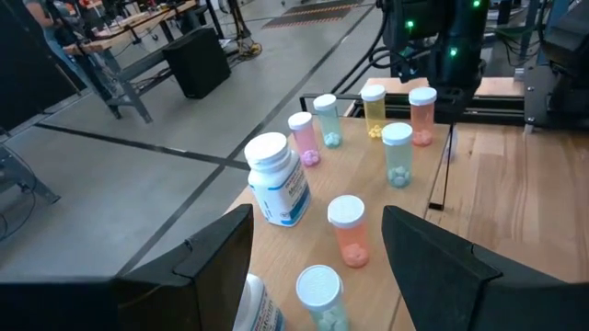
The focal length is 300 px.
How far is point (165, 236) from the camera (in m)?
1.75
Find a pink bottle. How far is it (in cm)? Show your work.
Pixel: (421, 95)
Edges: (422, 87), (422, 145)
Size in pixels = 145 - 87 = 58 px
Physical size ≈ 6.3 cm
Distance = focal length * physical size / size in pixels = 300 * 6.3 / 58 = 32.6 cm
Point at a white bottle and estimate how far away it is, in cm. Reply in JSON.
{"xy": [277, 179], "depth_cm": 25.7}
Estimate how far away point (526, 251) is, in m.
0.36
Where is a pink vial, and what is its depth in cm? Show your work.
Pixel: (301, 119)
Edges: (298, 112), (309, 165)
Size in pixels = sqrt((309 - 298)^2 + (165 - 112)^2) = 54 px
Physical size ≈ 6.4 cm
Distance = focal length * physical size / size in pixels = 300 * 6.4 / 54 = 35.6 cm
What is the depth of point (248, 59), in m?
3.77
